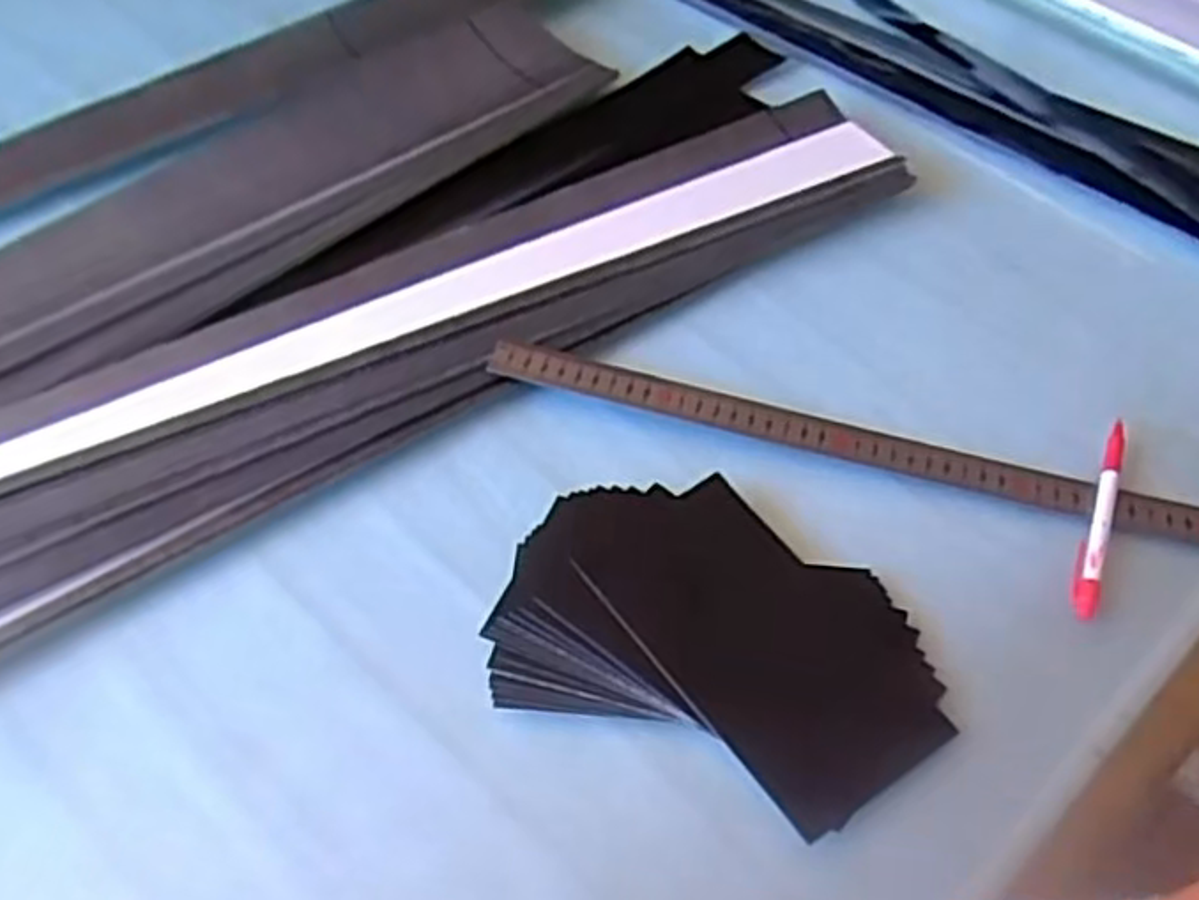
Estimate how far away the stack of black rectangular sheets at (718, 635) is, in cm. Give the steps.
Opposite edges: (518, 547), (955, 738)
Actual size parallel to the image plane ~ 22.9 cm
Apparent size = sqrt((955 - 518)**2 + (738 - 547)**2) = 477 px
Focal length ~ 1080 px
Depth = focal length * actual size / apparent size = 1080 * 22.9 / 477 = 51.8 cm
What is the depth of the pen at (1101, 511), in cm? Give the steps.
Opposite edges: (1116, 420), (1080, 620)
Actual size parallel to the image plane ~ 10.7 cm
Apparent size = sqrt((1116 - 1080)**2 + (620 - 420)**2) = 203 px
Depth = focal length * actual size / apparent size = 1080 * 10.7 / 203 = 56.9 cm
